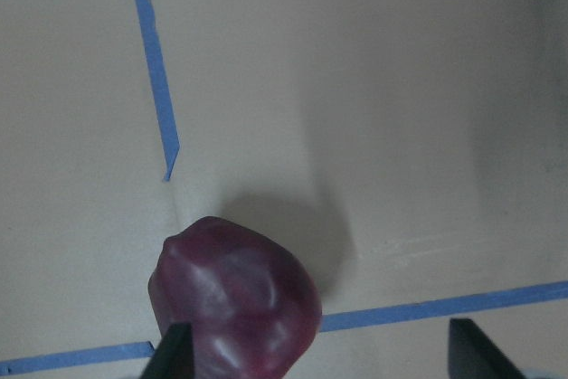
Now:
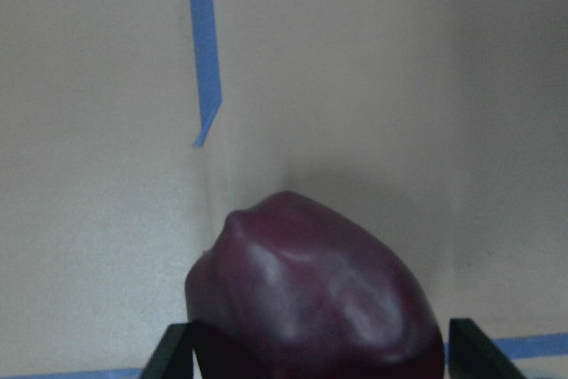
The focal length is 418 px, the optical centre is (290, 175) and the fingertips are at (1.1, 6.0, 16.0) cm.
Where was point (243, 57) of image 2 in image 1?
[191, 115]
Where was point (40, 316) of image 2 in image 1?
[70, 310]
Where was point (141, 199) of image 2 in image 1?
[131, 222]
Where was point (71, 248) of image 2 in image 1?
[86, 260]
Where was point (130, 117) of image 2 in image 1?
[117, 164]
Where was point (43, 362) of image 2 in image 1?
[75, 341]
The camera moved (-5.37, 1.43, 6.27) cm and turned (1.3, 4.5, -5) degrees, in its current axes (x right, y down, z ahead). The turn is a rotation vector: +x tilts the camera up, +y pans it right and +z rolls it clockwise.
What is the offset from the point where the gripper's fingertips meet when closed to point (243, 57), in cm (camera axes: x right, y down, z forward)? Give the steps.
In image 1: (191, 115)
Lens distortion: small
Without the rotation = (191, 115) rotated by (-1.3, -4.5, 5) degrees = (161, 113)
Disparity in x = 161 − 243 = -82 px
Pixels from centre = 161 − 290 = -129 px
Depth = (focal length × move right − pixels from centre × move ahead) ÷ disparity = (418 × (-5.37) − (-129) × 6.27) ÷ (-82) = (-2244.66 − (-808.83)) ÷ (-82) = -1435.83 ÷ (-82) = 17.5 cm
Right of the camera = (x − centre x) × depth ÷ focal length = (243 − 290) × 17.5 ÷ 418 = -2.0 cm
Down from the camera = (y − centre y) × depth ÷ focal length = (57 − 175) × 17.5 ÷ 418 = -4.9 cm
From the fingertips = (right, down, depth) − fingertips = (-2.0, -4.9, 17.5) − (1.1, 6.0, 16.0) = (-3.1, -10.9, 1.5) cm
Between the fingers? no
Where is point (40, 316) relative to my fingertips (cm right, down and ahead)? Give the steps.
In image 1: (70, 310)
Lens distortion: small
Without the rotation = (70, 310) rotated by (-1.3, -4.5, 5) degrees = (12, 305)
Disparity in x = 12 − 40 = -28 px
Pixels from centre = 12 − 290 = -278 px
Depth = (focal length × move right − pixels from centre × move ahead) ÷ disparity = (418 × (-5.37) − (-278) × 6.27) ÷ (-28) = (-2244.66 − (-1743.06)) ÷ (-28) = -501.6 ÷ (-28) = 17.9 cm
Right of the camera = (x − centre x) × depth ÷ focal length = (40 − 290) × 17.9 ÷ 418 = -10.7 cm
Down from the camera = (y − centre y) × depth ÷ focal length = (316 − 175) × 17.9 ÷ 418 = 6.0 cm
From the fingertips = (right, down, depth) − fingertips = (-10.7, 6.0, 17.9) − (1.1, 6.0, 16.0) = (-11.8, 0.0, 1.9) cm
Between the fingers? no
